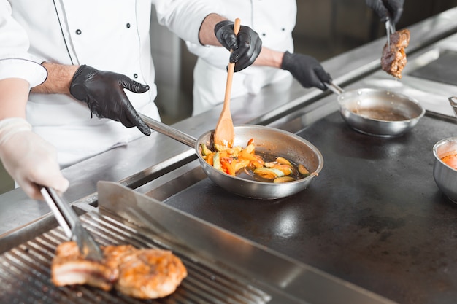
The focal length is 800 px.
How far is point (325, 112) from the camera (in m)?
1.987
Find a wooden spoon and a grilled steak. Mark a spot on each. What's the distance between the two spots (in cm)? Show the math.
Wooden spoon: at (225, 116), depth ≈ 167.9 cm
Grilled steak: at (120, 270), depth ≈ 128.0 cm
Gap in the image plane ≈ 31.3 cm
Depth gap = 167.9 - 128.0 = 39.9 cm
Straight-line distance = √(gap in the image plane² + depth gap²) = √(31.3² + 39.9²) = 50.7 cm
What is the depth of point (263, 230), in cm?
149.2
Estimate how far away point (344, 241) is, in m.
1.473
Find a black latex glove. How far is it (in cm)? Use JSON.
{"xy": [108, 95], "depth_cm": 164.6}
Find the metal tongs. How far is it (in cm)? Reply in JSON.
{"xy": [71, 224], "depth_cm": 131.4}
